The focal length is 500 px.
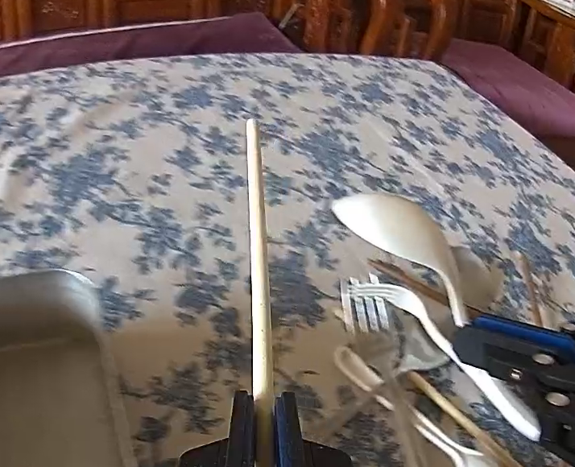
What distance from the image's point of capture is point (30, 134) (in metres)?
0.450

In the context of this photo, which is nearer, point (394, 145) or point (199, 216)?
point (199, 216)

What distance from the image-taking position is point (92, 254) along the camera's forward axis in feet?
1.071

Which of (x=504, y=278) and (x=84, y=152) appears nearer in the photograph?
(x=504, y=278)

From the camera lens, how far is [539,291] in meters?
0.360

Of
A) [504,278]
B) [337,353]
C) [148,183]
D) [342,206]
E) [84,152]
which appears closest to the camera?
[342,206]

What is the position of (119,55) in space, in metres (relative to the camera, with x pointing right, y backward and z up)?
(-0.346, -0.954, 0.382)

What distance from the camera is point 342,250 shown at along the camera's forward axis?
365 millimetres

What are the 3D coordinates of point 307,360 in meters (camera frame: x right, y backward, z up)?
(0.012, -0.281, -0.073)

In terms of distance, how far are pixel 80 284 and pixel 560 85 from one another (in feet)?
4.546

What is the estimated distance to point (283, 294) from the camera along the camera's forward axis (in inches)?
12.64

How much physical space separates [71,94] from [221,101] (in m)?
0.180

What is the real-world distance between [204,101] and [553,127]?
33.36 inches

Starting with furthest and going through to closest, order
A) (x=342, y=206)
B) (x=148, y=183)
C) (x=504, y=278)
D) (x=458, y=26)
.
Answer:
(x=458, y=26) > (x=148, y=183) > (x=504, y=278) > (x=342, y=206)

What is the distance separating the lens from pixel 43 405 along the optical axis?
0.229m

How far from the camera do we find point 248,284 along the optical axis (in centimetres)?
32.4

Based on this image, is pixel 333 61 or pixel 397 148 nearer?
pixel 397 148

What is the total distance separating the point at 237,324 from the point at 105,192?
170mm

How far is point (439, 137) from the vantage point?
0.550 metres

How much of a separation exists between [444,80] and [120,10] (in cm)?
84.4

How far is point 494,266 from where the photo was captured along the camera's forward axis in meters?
0.374

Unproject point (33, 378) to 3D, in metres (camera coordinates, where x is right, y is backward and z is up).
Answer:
(-0.140, -0.239, -0.078)

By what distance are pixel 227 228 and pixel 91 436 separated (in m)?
0.187
